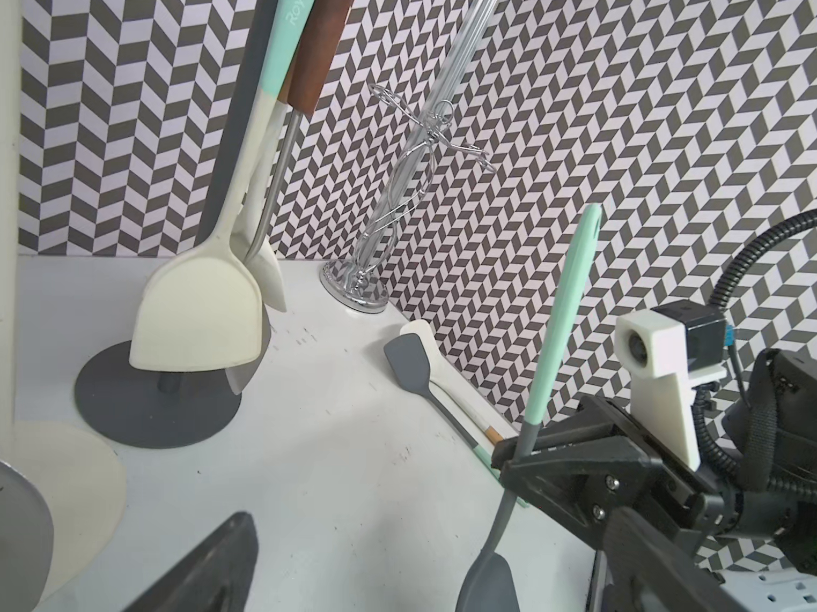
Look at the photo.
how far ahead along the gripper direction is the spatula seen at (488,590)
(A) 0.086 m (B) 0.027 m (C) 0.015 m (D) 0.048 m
(A) 0.086 m
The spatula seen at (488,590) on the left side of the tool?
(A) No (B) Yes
(A) No
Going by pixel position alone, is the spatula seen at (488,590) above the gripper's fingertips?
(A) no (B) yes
(A) no
